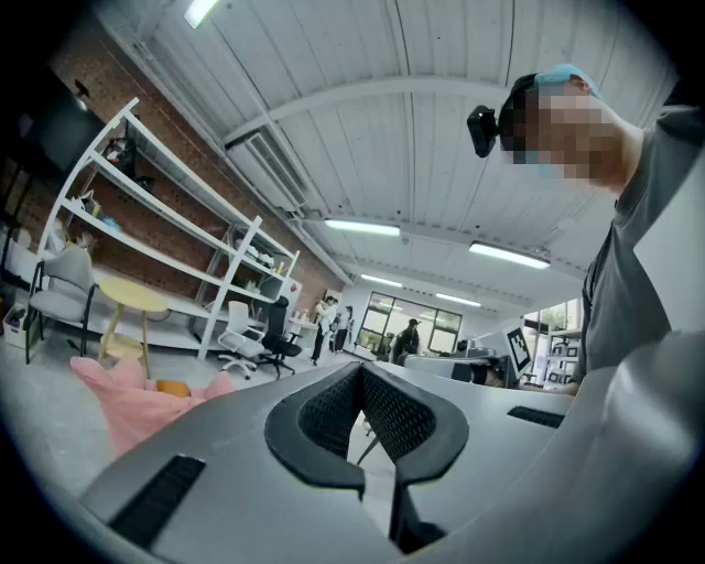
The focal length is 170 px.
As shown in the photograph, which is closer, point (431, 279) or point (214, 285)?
point (214, 285)

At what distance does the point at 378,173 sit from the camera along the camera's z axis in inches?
70.40

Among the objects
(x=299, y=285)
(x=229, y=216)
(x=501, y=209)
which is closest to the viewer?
(x=501, y=209)

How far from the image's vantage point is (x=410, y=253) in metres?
3.422

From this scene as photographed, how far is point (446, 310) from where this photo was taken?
17.692 feet

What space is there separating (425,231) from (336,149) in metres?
1.638

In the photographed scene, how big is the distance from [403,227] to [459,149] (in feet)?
4.487

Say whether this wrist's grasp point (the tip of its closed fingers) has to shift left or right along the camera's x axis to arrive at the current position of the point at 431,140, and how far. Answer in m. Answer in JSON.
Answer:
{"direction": "right", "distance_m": 0.689}

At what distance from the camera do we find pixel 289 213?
9.602 ft

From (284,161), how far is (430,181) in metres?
1.894

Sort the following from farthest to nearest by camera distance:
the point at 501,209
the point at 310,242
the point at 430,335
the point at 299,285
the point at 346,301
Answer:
the point at 346,301 → the point at 430,335 → the point at 310,242 → the point at 299,285 → the point at 501,209

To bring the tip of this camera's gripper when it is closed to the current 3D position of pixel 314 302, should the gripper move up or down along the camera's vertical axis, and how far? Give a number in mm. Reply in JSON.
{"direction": "down", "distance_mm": 605}

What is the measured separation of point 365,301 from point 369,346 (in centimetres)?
164.0

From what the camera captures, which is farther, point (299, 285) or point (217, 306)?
point (299, 285)

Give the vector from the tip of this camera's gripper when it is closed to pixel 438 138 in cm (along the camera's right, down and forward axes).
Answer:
(74.2, -133.3, 102.0)

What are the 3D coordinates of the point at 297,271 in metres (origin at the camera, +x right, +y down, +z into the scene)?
(-1.382, -0.217, 3.891)

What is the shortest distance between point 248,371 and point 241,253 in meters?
1.484

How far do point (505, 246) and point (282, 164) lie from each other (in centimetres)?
334.7

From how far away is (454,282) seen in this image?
3774mm

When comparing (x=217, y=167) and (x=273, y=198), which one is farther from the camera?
(x=273, y=198)

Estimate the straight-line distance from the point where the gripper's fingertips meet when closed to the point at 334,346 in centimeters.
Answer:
470.9

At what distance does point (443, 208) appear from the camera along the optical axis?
6.283 feet

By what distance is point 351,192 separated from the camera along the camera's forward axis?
2241 millimetres

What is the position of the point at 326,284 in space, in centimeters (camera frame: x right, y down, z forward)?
(-93.3, 13.9, 536.5)

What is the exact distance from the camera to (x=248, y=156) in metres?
1.611

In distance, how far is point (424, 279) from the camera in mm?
3985

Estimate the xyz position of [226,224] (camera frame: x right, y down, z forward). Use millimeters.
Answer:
(-1919, -841, 2052)
